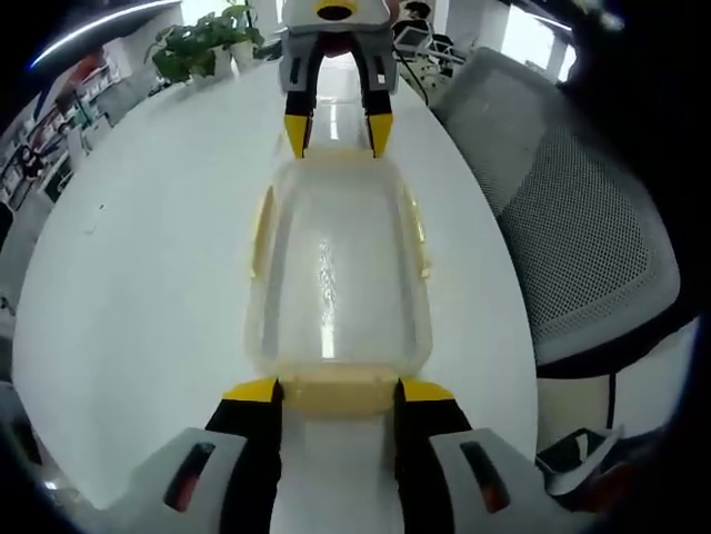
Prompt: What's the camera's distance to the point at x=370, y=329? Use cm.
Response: about 15.3 cm

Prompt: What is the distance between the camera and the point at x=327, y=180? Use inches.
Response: about 9.0 in

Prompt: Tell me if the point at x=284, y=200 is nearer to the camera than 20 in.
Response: yes

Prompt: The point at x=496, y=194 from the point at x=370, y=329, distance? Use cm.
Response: about 24.7 cm

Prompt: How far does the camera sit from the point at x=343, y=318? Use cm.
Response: about 15.4 cm

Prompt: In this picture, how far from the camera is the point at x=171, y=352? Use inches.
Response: about 5.8 in

